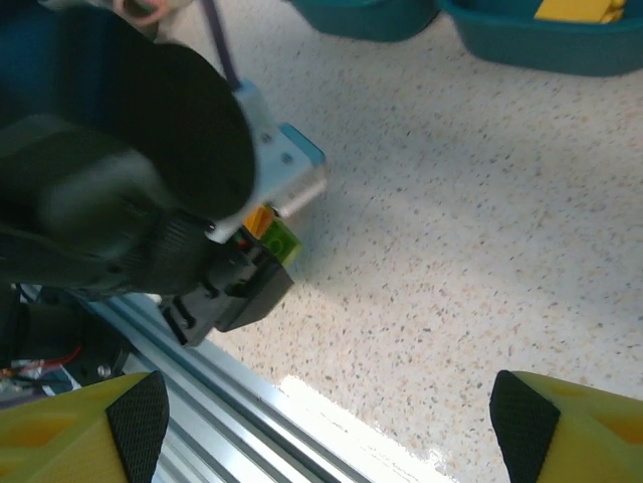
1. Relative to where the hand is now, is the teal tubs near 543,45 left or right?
Right.
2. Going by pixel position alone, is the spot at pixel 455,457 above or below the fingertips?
Below.
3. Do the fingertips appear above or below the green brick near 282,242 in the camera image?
Below.
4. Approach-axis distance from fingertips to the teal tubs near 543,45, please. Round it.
About 20 centimeters.
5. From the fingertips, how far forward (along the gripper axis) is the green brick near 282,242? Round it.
About 19 centimeters.
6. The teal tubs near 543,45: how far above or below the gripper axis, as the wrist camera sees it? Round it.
Up by 8 centimeters.
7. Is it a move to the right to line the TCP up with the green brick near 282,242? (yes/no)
No.
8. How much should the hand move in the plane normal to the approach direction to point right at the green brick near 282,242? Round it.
Left by 3 centimeters, down by 5 centimeters.
